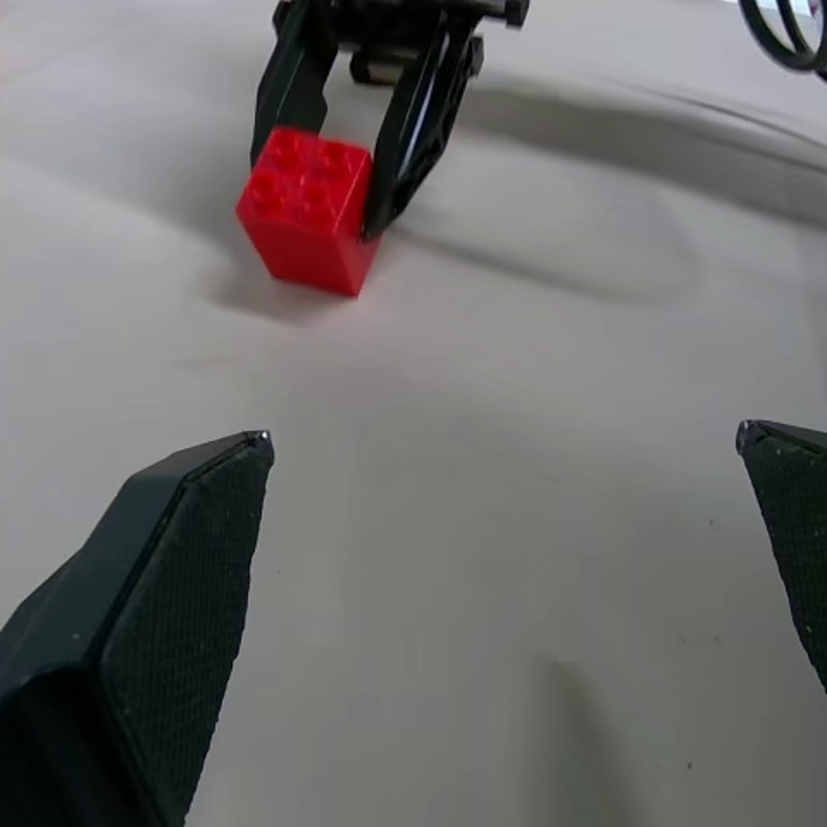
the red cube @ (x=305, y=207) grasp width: 3.6cm
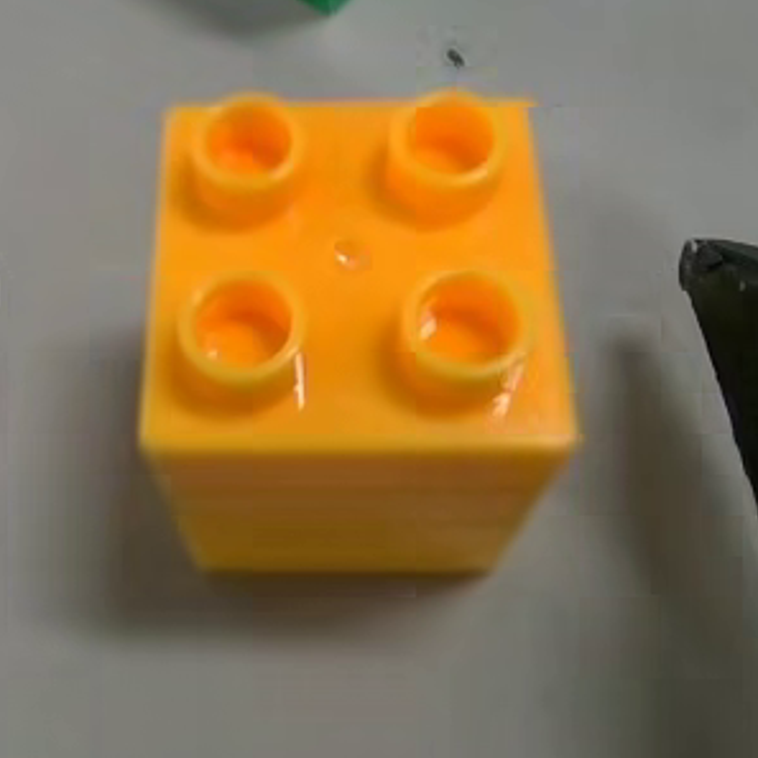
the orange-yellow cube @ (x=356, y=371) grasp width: 3.3cm
